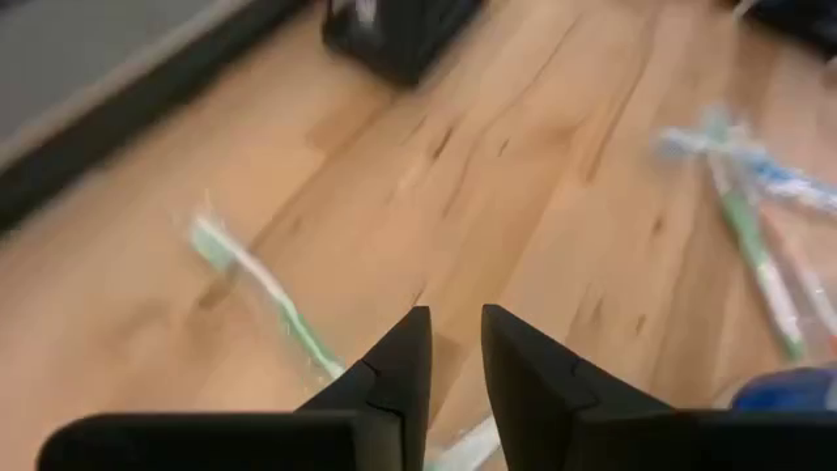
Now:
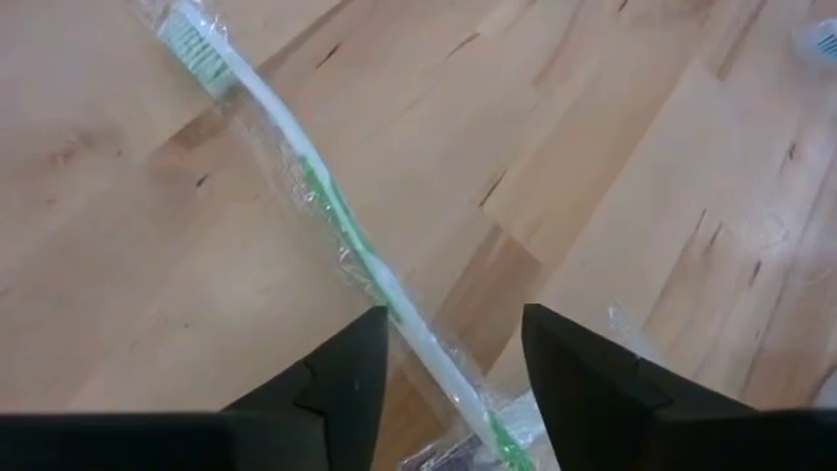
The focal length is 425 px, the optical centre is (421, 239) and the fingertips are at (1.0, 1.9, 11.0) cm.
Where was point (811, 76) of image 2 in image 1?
[663, 169]
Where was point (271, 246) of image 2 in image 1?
[261, 365]
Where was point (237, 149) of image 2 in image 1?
[238, 303]
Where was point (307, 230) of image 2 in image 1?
[285, 351]
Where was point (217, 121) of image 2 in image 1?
[224, 287]
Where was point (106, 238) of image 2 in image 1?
[158, 376]
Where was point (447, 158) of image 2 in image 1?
[382, 283]
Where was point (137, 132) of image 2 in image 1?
[174, 303]
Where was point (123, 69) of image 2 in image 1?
[164, 265]
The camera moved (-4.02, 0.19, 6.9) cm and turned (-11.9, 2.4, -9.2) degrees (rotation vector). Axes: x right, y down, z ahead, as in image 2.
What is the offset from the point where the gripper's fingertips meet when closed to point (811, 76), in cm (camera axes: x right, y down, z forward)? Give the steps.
Match in image 1: (663, 169)
Lens distortion: small
Without the rotation = (663, 169) rotated by (11.9, -2.4, 9.2) degrees = (666, 117)
Parallax in x = 666 − 811 = -145 px
Pixels from centre = 666 − 421 = 245 px
Depth = (focal length × move right − pixels from centre × move ahead) ÷ parallax = (425 × (-4.02) − 245 × 6.9) ÷ (-145) = (-1708.5 − 1690.5) ÷ (-145) = -3399 ÷ (-145) = 23.4 cm
Right of the camera ≈ 21.8 cm
Down from the camera ≈ -9.1 cm
Offset = (right, down, depth) − fingertips = (21.8, -9.1, 23.4) − (1.0, 1.9, 11.0) = (20.8, -11.0, 12.4) cm
Would the fingertips close on that exact spot? no
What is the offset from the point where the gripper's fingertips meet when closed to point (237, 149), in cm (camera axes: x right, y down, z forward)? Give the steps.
Match in image 1: (238, 303)
Lens distortion: small
Without the rotation = (238, 303) rotated by (11.9, -2.4, 9.2) degrees = (216, 183)
Parallax in y = 183 − 149 = 34 px
Pixels from centre = 183 − 239 = -56 px
Depth = (focal length × move down − pixels from centre × move ahead) ÷ parallax = (425 × 0.19 − (-56) × 6.9) ÷ 34 = (80.75 − (-386.4)) ÷ 34 = 467.15 ÷ 34 = 13.7 cm
Right of the camera = (x − centre x) × depth ÷ focal length = (237 − 421) × 13.7 ÷ 425 = -5.9 cm
Down from the camera = (y − centre y) × depth ÷ focal length = (149 − 239) × 13.7 ÷ 425 = -2.9 cm
Offset = (right, down, depth) − fingertips = (-5.9, -2.9, 13.7) − (1.0, 1.9, 11.0) = (-6.9, -4.8, 2.7) cm
Would the fingertips close on that exact spot? no
